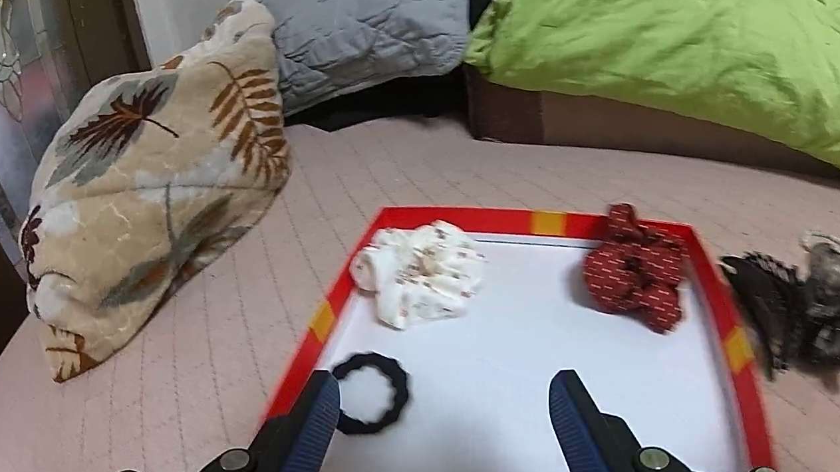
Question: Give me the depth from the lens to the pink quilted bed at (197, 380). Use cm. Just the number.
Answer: 25.0

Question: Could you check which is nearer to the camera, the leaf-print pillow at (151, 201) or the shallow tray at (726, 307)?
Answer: shallow tray

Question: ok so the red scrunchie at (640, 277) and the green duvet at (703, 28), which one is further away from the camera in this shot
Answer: green duvet

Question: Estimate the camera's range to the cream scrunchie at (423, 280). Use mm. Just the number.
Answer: 266

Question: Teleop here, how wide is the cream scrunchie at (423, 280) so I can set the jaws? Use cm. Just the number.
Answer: 8.9

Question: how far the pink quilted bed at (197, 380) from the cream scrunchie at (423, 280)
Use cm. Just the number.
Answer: 18.1

